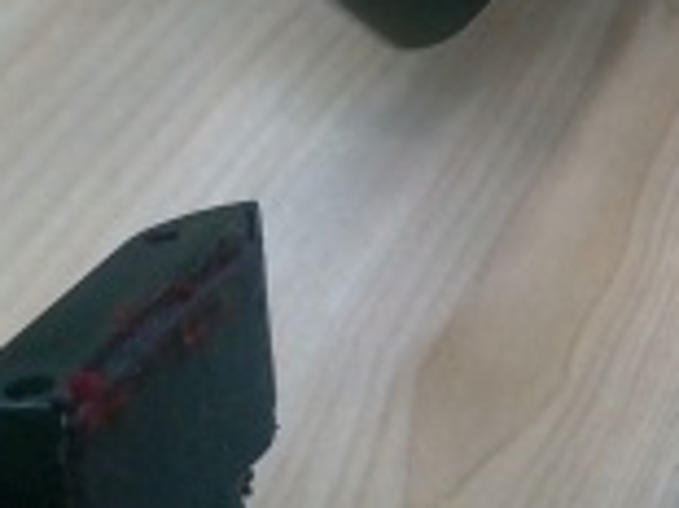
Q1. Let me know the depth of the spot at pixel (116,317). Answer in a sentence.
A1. The camera is separated from the spot at pixel (116,317) by 0.081 meters.

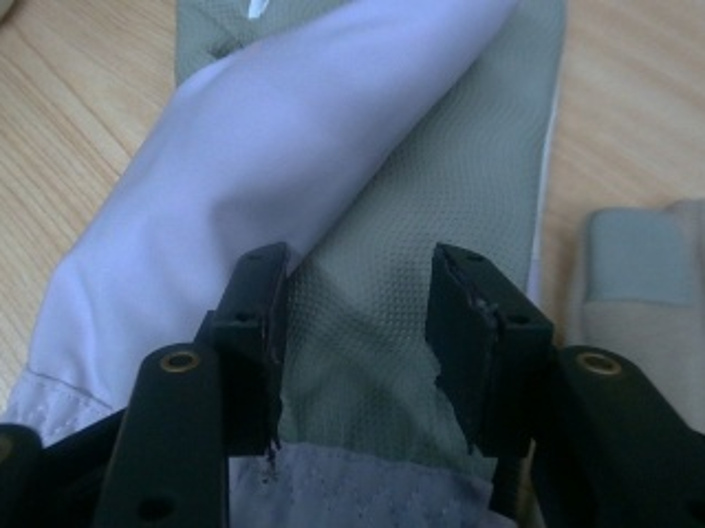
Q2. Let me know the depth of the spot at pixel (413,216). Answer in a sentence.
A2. The camera is separated from the spot at pixel (413,216) by 0.116 meters.

